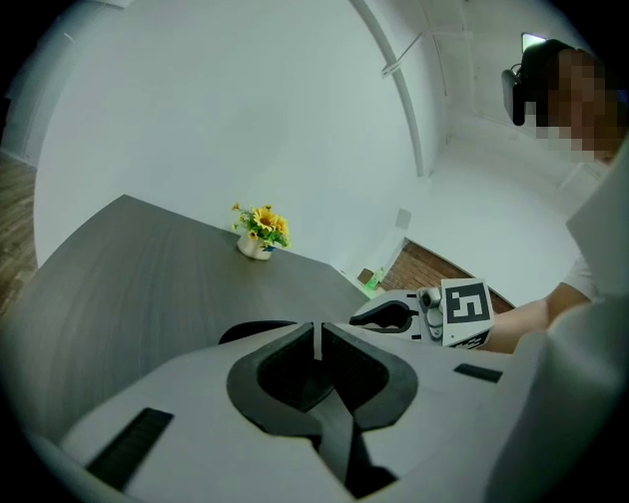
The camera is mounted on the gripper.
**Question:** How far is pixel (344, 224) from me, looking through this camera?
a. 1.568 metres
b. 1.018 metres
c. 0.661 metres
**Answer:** b

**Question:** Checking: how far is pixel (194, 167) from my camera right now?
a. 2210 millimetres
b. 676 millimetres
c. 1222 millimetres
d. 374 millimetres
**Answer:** d

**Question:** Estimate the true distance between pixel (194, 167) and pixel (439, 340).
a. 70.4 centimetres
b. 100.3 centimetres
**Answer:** a

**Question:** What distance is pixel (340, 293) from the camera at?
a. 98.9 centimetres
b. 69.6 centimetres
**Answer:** b

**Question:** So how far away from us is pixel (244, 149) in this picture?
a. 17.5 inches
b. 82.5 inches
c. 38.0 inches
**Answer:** a

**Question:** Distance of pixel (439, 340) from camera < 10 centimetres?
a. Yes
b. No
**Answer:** b

